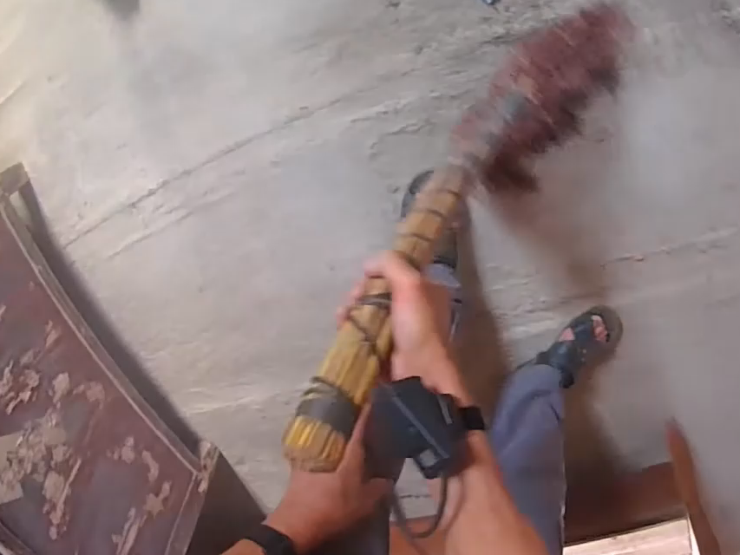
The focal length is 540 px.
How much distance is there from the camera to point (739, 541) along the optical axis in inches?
54.31

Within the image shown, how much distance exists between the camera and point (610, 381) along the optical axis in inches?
42.22

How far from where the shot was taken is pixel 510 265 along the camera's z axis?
3.204 ft

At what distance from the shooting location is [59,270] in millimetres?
1147

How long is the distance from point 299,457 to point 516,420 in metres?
0.623

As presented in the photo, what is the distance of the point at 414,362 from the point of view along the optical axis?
1.339ft

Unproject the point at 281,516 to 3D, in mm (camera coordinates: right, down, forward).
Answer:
(-94, 217, 460)

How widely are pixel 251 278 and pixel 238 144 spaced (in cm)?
28.7

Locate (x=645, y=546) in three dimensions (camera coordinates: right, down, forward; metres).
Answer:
(0.573, 0.610, 0.958)

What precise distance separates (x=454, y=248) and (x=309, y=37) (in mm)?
442

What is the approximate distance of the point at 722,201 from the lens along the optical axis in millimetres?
819

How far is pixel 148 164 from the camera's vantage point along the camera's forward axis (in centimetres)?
101.3

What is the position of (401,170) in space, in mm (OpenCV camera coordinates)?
(51, -186, 924)

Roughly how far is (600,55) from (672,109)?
0.586ft

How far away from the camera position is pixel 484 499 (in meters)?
0.346

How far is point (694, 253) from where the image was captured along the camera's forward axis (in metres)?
0.889
